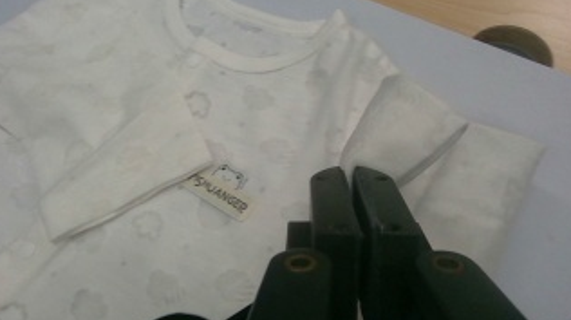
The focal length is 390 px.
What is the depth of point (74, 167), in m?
0.20
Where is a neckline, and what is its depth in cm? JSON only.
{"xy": [317, 29], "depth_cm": 23.0}
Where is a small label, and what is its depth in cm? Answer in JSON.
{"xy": [215, 185], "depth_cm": 19.6}
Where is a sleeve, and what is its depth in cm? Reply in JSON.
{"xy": [64, 76], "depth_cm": 22.7}
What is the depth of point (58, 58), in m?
0.24
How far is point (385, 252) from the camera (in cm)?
7.6
